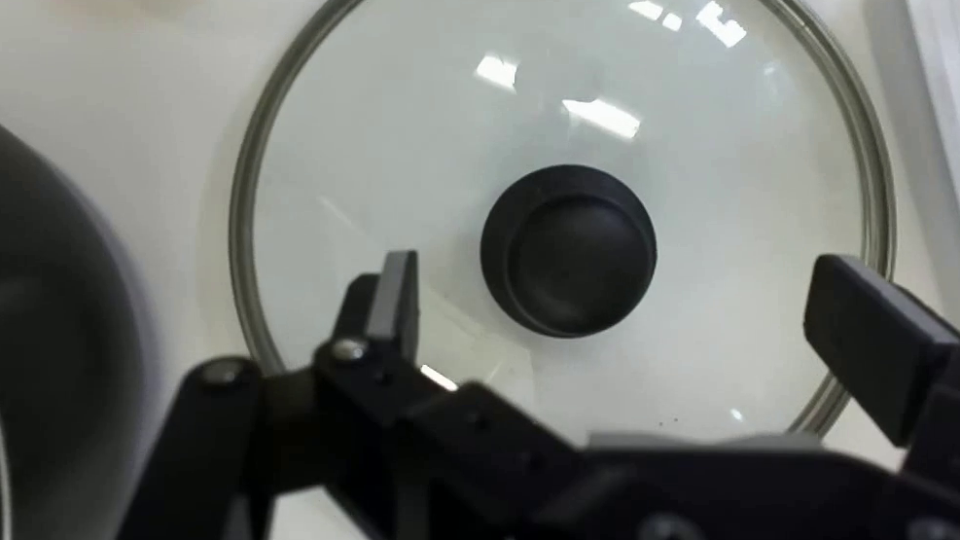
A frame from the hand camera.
Operator: Let's figure out how wide the black knob at x=568, y=243 is. Report lengths in cm. Leave out the unit.
Robot: 6.0
Operator: How distant is the black knob at x=568, y=243 from the lid at x=564, y=112 in cm? Leave out the unit.
Robot: 6.5
Operator: Estimate depth: the black knob at x=568, y=243. Report lengths in cm. Leave out the unit.
Robot: 23.8
